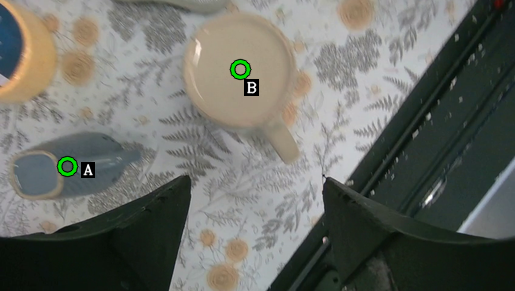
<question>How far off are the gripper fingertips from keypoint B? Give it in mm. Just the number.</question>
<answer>70</answer>
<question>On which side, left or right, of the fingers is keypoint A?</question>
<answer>left</answer>
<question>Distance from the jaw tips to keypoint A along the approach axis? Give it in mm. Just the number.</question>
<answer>50</answer>
